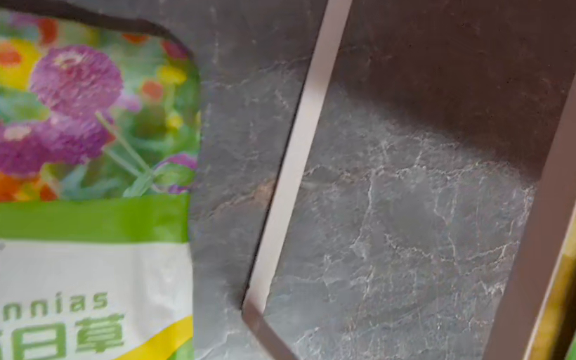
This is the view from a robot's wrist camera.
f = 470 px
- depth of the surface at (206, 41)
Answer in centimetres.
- The depth of the surface at (206, 41) is 22.4 centimetres.
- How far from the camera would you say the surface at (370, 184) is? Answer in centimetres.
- The surface at (370, 184) has a depth from the camera of 27.1 centimetres.
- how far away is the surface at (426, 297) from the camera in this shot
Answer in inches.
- From the lens, the surface at (426, 297) is about 12.1 inches away.
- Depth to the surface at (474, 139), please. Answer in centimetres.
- In this image, the depth of the surface at (474, 139) is roughly 30.0 centimetres.
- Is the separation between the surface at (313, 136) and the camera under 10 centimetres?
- no
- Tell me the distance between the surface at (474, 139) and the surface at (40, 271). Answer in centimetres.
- The surface at (474, 139) and the surface at (40, 271) sit about 24.1 centimetres from each other.
